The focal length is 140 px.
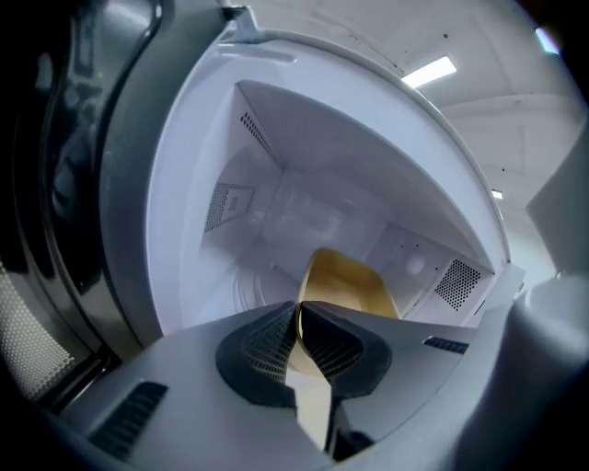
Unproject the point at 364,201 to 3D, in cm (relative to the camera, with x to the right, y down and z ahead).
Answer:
(14.4, -6.9, 26.6)

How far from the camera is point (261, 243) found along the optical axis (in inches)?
11.63

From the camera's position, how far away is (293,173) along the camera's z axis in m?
0.274

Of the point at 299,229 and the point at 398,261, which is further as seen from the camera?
the point at 299,229

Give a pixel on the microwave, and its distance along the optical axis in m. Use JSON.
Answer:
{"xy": [277, 176], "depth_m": 0.266}

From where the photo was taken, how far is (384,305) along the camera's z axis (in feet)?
0.458

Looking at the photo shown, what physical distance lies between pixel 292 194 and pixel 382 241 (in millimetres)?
233

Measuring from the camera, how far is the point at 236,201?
0.183 meters

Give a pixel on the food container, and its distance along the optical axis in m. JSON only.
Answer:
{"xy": [349, 288], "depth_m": 0.180}

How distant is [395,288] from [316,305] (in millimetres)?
205

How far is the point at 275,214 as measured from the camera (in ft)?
0.997

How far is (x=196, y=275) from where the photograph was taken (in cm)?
8.4

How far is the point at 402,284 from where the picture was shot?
7.80 inches

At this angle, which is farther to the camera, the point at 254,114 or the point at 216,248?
the point at 216,248

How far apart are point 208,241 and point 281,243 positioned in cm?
18.5

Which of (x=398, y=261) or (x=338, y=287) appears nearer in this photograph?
(x=338, y=287)

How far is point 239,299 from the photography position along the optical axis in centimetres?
15.3

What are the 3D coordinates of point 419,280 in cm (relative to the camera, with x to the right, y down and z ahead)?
(19.7, 7.2, 17.2)

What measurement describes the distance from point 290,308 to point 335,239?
245mm
